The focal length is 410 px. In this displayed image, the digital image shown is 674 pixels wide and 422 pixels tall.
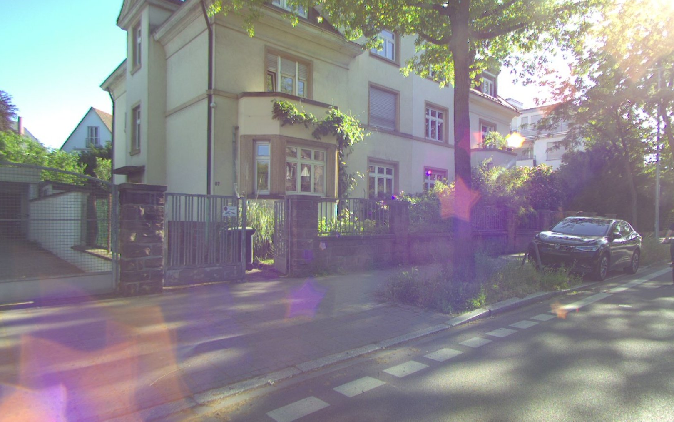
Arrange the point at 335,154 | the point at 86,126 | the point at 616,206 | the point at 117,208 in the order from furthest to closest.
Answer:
1. the point at 86,126
2. the point at 616,206
3. the point at 335,154
4. the point at 117,208

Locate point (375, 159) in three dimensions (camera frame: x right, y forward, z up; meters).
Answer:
(1.72, 18.30, 2.19)

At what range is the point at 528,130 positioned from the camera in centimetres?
4080

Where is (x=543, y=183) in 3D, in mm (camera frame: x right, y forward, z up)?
(12507, 24588, 1585)

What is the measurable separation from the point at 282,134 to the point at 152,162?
6.02 meters

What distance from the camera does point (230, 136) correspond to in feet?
44.8

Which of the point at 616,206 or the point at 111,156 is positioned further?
the point at 616,206

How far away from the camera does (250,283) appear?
8092 mm

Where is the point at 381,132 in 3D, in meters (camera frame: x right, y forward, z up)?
(1.97, 18.40, 3.34)

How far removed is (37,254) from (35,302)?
7.72m

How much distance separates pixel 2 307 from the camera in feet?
19.7

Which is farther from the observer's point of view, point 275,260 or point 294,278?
point 275,260

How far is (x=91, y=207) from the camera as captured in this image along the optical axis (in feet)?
32.9

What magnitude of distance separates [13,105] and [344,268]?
46119mm

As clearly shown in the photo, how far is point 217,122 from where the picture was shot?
13.4 m

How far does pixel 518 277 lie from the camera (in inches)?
338

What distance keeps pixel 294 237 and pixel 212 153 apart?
5.57 m

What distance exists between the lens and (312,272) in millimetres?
9379

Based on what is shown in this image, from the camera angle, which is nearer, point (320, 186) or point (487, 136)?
point (320, 186)

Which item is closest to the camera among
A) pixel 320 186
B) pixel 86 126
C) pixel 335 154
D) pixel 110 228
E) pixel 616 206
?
pixel 110 228

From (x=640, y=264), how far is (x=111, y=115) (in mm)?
24370

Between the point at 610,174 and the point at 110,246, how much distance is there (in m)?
27.6

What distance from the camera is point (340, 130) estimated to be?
14.7 meters
